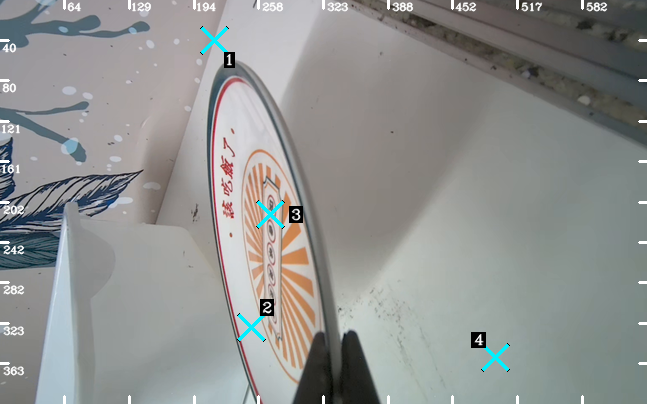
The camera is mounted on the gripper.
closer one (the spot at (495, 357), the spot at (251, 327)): The spot at (495, 357).
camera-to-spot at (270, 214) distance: 6 inches.
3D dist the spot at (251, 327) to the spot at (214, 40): 17 inches.
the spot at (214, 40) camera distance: 18 inches.
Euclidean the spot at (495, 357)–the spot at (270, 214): 5 inches.
